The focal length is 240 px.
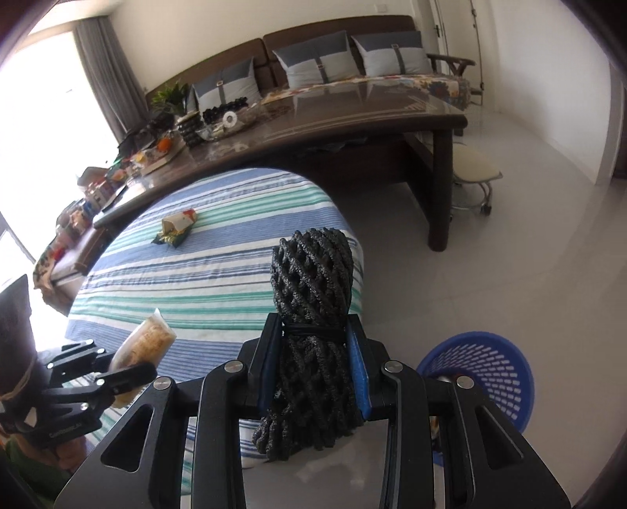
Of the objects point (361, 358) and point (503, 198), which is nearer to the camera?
point (361, 358)

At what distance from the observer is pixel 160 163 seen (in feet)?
2.43

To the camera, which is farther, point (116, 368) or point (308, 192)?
point (308, 192)

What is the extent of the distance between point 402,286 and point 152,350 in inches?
28.17

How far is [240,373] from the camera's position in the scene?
71 mm

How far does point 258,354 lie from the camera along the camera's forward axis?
0.274 ft

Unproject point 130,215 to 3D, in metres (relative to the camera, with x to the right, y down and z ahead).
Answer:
(-0.631, -0.152, 0.664)

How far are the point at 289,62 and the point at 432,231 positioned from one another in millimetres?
1645

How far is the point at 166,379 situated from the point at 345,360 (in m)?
0.07

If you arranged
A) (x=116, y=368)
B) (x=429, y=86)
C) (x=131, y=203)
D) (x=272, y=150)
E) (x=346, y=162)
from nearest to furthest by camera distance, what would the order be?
1. (x=116, y=368)
2. (x=272, y=150)
3. (x=131, y=203)
4. (x=346, y=162)
5. (x=429, y=86)

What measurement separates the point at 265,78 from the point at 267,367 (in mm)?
2164

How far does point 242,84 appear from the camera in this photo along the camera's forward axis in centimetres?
147.5

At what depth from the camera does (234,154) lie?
542 millimetres

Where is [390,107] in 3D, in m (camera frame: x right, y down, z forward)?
(0.212, -0.406, 0.532)

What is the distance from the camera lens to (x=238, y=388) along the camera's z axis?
69mm

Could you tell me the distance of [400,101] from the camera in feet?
1.87

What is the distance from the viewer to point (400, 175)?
2.902ft

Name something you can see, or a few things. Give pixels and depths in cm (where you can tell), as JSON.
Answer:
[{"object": "small stool", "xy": [473, 168], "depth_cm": 70.9}, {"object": "long dark table", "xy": [352, 118], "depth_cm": 51.4}, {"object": "black foam net", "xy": [314, 282]}]
